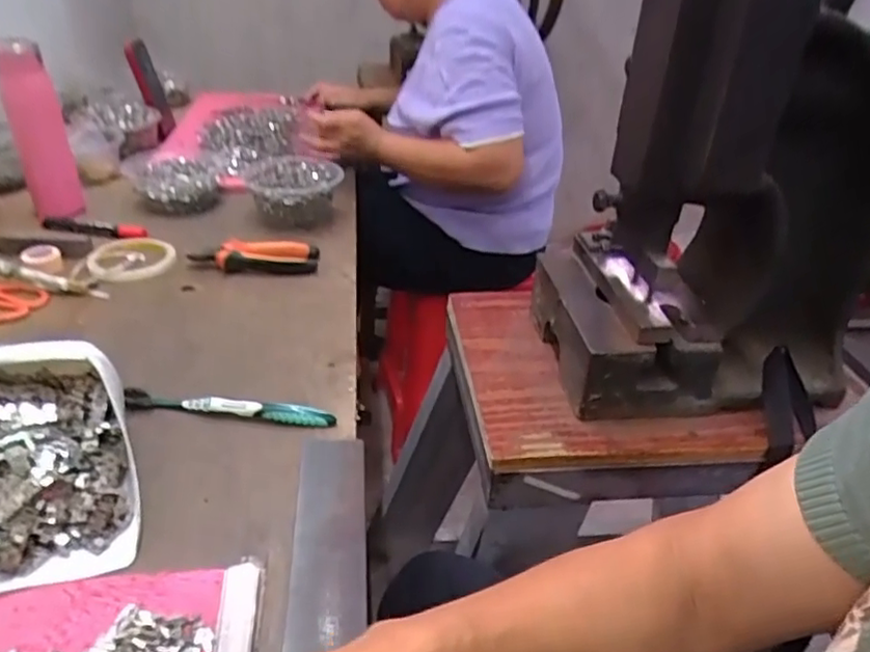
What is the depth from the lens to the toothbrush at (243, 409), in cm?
55.8
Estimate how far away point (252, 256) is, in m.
0.776
